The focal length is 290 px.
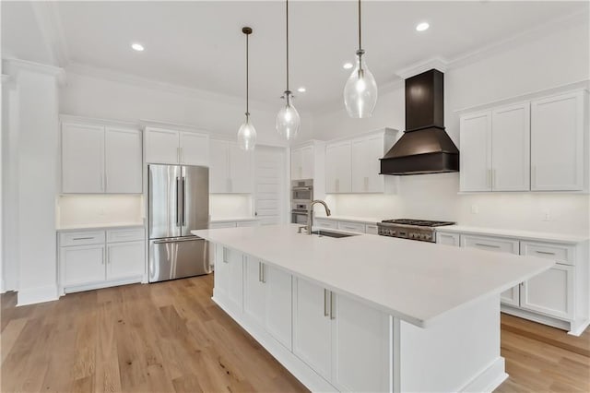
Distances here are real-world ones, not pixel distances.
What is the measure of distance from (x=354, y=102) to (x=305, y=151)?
3873 mm

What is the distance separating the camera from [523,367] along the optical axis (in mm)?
2164

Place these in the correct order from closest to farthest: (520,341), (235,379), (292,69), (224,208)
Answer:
1. (235,379)
2. (520,341)
3. (292,69)
4. (224,208)

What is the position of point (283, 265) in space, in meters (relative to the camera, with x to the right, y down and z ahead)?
(-0.07, 0.41, 1.71)

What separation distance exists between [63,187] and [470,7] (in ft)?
17.6

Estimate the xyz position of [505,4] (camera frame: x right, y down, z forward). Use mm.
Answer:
(2083, -1901, 2840)

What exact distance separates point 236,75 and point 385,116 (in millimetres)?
2604

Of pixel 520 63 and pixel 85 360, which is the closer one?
pixel 85 360

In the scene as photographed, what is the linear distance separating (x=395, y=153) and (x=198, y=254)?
3487mm

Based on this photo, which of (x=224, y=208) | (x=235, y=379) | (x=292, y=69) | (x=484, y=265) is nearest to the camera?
(x=484, y=265)

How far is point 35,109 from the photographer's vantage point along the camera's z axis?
3.56 m

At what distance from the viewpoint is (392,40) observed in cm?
350

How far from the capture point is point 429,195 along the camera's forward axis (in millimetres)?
4359

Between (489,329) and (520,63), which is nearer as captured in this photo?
(489,329)

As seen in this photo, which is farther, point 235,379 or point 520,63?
point 520,63

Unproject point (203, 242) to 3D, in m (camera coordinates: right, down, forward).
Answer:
(-1.51, 0.75, 4.71)

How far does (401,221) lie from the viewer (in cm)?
428

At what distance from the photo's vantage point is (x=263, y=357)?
2324mm

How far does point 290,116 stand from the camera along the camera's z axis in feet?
9.13

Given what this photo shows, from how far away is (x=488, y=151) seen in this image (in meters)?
3.46

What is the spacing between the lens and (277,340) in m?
2.30

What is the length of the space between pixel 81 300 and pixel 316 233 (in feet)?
10.1

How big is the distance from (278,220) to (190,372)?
14.1 ft
